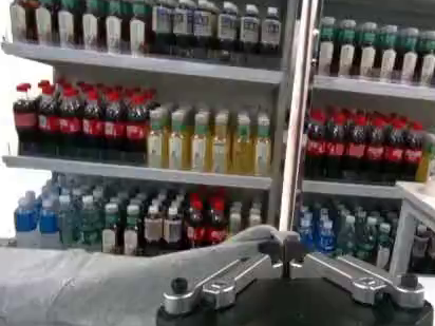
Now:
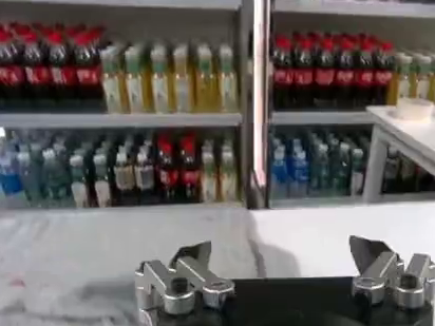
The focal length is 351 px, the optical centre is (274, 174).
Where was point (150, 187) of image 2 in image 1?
[176, 241]
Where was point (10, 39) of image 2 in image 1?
[75, 95]
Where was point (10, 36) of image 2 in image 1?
[75, 93]
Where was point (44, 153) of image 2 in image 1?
[84, 198]
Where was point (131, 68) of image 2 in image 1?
[175, 127]
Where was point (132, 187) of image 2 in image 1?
[159, 239]
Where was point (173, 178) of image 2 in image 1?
[199, 235]
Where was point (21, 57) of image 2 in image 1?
[82, 111]
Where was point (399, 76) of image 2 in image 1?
[429, 155]
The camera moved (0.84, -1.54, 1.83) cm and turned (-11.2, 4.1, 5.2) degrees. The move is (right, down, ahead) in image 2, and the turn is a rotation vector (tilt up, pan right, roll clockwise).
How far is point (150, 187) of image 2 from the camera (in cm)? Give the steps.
Same point in image 1: (176, 241)
Lens distortion: small
Corrected for the turn = (176, 241) rotated by (11.2, -4.1, -5.2) degrees = (154, 182)
Shift in y = 182 − 187 = -5 px, too small to triangulate
Depth ≈ 122.6 cm
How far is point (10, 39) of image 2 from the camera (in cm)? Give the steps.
Same point in image 1: (75, 95)
Lens distortion: too large to triangulate
Depth ≈ 101.8 cm
